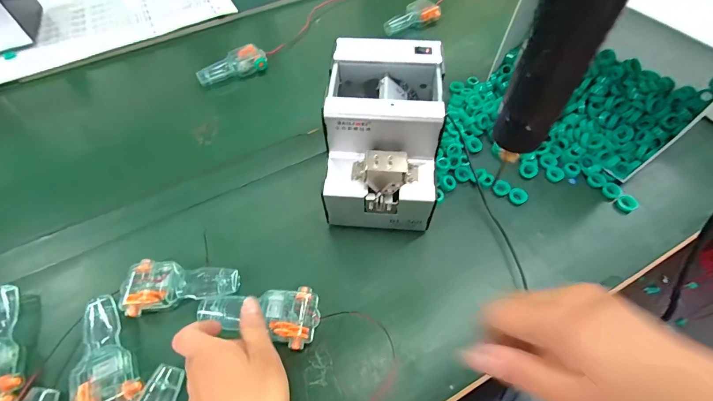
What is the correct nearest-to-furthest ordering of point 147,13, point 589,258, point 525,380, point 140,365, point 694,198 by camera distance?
1. point 525,380
2. point 140,365
3. point 589,258
4. point 694,198
5. point 147,13

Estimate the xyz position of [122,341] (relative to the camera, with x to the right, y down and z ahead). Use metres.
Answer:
(-0.248, 0.149, 0.368)

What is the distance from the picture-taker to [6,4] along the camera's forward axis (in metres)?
0.660

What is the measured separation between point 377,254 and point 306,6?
645 millimetres

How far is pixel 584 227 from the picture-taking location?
44.1cm

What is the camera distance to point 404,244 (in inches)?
17.44

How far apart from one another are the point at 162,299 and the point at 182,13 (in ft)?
2.143

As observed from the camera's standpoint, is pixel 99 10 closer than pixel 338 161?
No

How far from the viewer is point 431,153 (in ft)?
1.250

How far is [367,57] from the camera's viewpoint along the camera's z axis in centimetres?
39.8

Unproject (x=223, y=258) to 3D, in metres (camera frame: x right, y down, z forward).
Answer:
(-0.167, 0.072, 0.434)

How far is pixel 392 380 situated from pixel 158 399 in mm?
225

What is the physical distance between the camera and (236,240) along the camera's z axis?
0.454 m

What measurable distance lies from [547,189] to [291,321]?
36.8 centimetres

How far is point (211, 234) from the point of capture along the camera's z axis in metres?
0.442

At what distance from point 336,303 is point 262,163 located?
231 millimetres

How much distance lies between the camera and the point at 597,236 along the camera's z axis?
1.436 ft

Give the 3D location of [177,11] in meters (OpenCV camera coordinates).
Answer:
(-0.392, -0.415, 0.757)

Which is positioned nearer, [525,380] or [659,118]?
[525,380]

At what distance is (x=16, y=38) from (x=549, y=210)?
1012mm

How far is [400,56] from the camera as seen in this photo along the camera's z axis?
15.55 inches

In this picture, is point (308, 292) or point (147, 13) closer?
point (308, 292)

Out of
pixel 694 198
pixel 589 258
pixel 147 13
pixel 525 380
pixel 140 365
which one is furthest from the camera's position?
pixel 147 13
